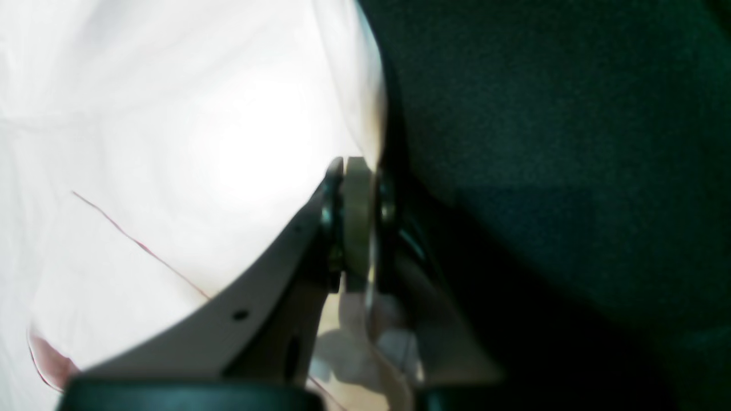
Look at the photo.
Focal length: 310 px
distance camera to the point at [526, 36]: 0.100 m.
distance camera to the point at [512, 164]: 0.106 m.
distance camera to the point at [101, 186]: 0.157 m.
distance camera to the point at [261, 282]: 0.066 m.
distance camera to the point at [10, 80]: 0.164 m.
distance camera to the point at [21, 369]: 0.191 m.
